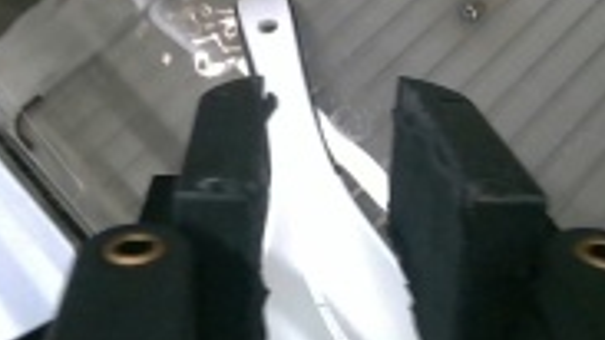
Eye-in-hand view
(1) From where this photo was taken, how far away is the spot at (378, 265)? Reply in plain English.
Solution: In camera coordinates, the spot at (378, 265) has a depth of 18.3 centimetres.
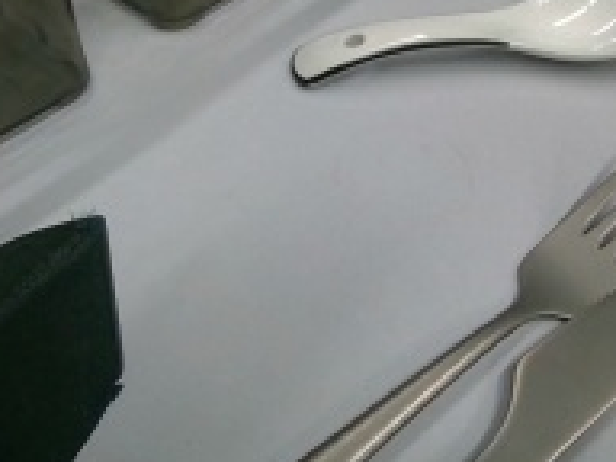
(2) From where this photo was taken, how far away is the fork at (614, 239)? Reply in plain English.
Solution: In camera coordinates, the fork at (614, 239) has a depth of 18.0 centimetres.
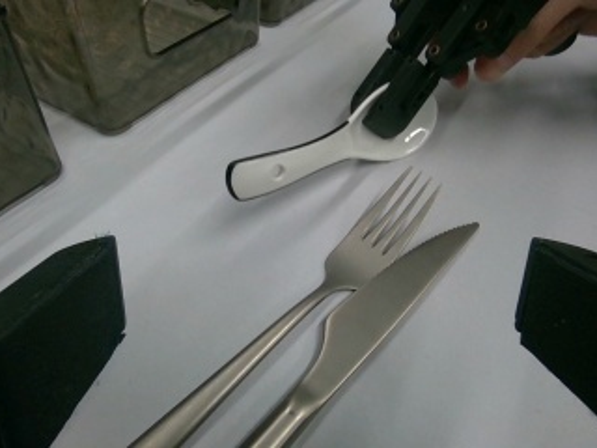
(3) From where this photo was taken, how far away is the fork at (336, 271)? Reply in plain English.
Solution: In camera coordinates, the fork at (336, 271) has a depth of 17.2 centimetres.
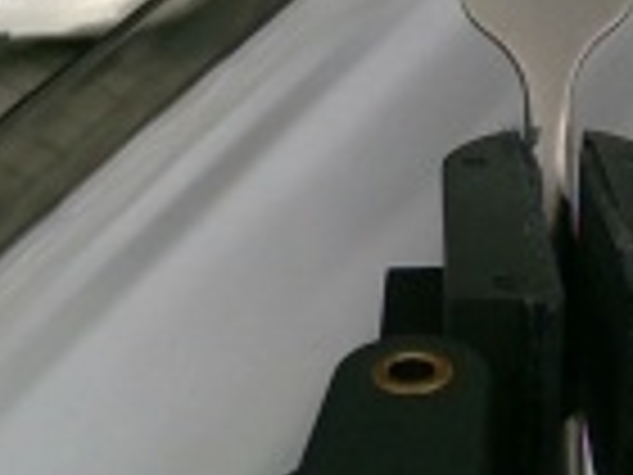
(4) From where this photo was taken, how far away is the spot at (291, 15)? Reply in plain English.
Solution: In camera coordinates, the spot at (291, 15) has a depth of 27.8 centimetres.
